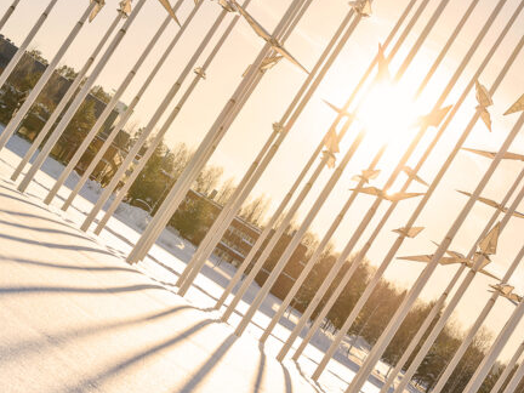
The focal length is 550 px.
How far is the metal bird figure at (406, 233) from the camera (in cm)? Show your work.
Edge pixels: (391, 231), (423, 229)
Physical size ≈ 38.6 cm
Size in the image = √((423 − 391)² + (231 − 229)²) = 32 px
Distance from the camera = focal length × physical size ÷ size in the image = 550 × 38.6 ÷ 32 = 663.4 cm
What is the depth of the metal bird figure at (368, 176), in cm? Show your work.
Edge pixels: (356, 184), (379, 169)
Physical size ≈ 34.2 cm
Size in the image = √((379 − 356)² + (184 − 169)²) = 27 px
Distance from the camera = focal length × physical size ÷ size in the image = 550 × 34.2 ÷ 27 = 696.7 cm
